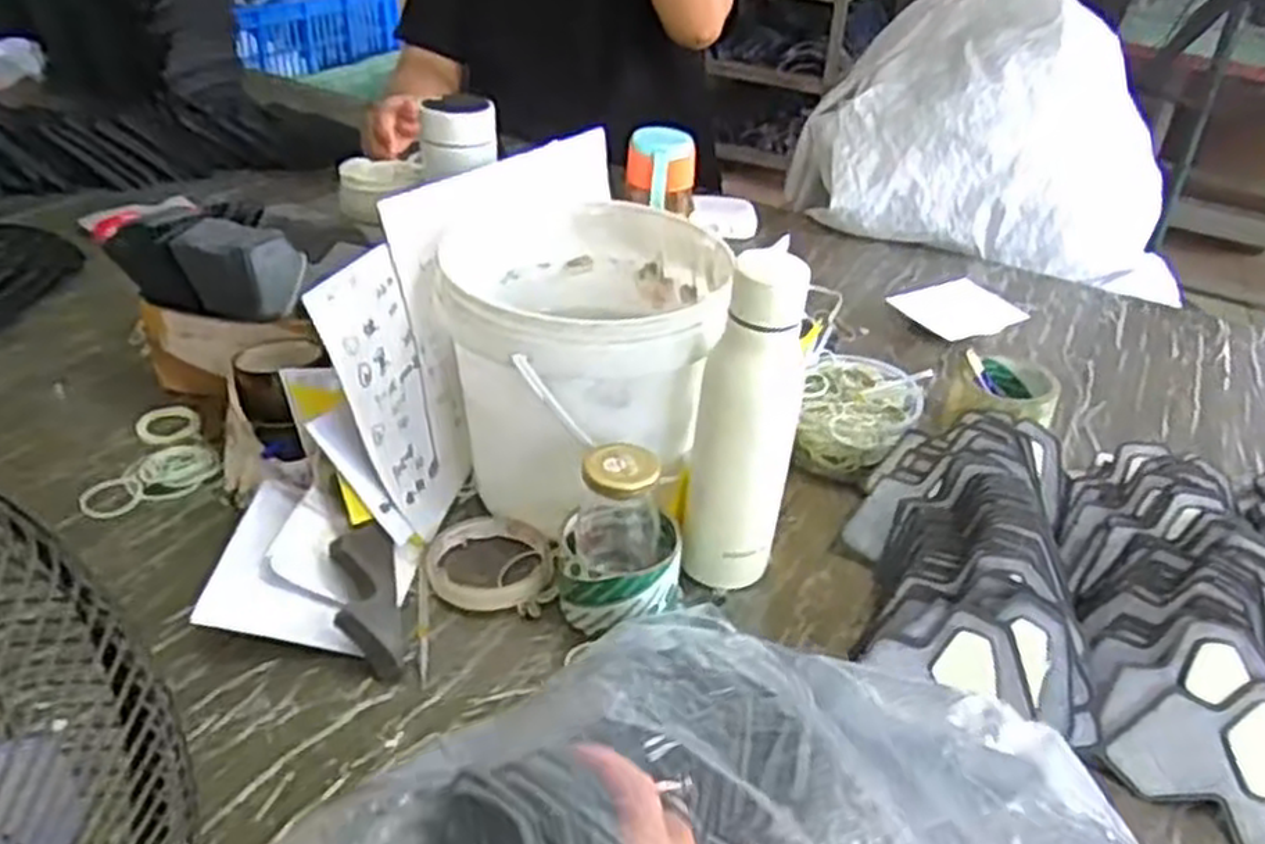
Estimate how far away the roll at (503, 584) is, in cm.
68.1
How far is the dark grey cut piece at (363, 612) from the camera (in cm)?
62.3
